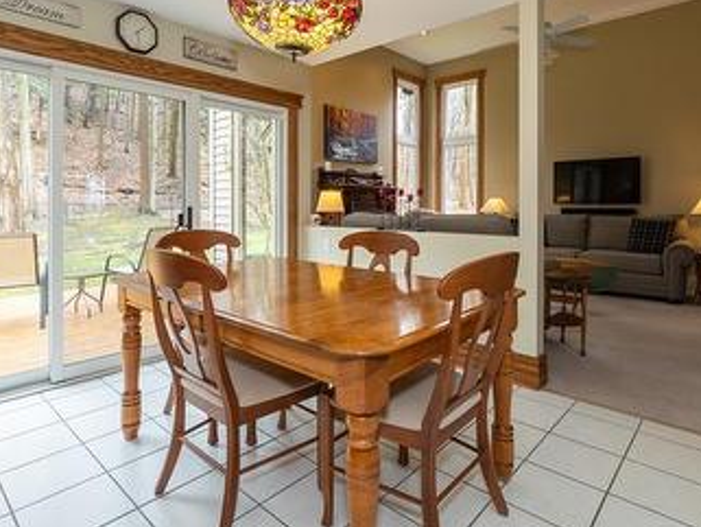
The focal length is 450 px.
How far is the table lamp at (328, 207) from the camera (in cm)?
431.2
